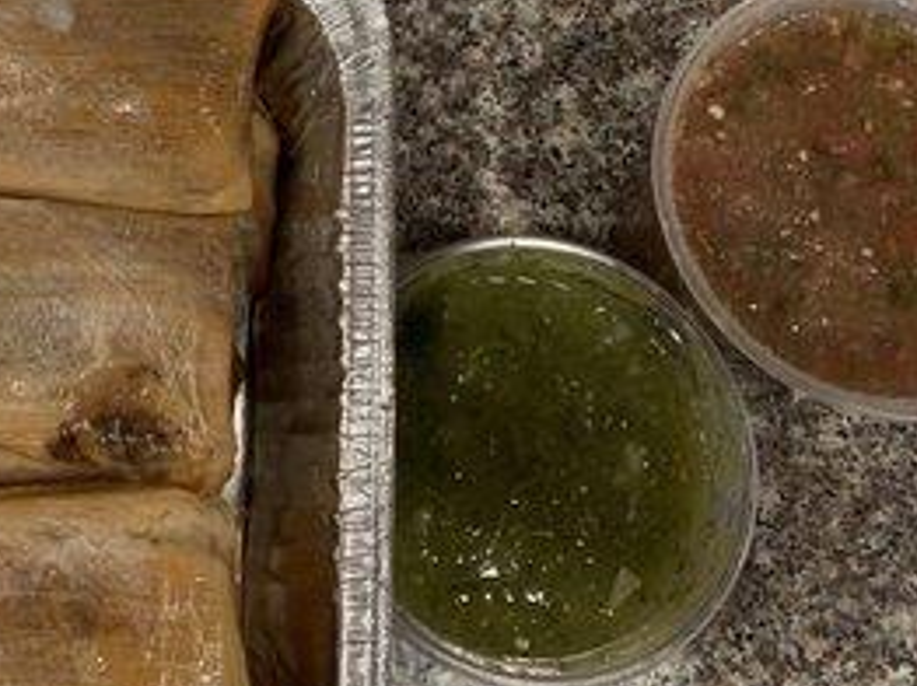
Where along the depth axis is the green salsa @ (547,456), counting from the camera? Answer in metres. 0.670
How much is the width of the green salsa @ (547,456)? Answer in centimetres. 10.8
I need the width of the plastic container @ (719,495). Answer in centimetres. 11.1
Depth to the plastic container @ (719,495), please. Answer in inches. 26.3
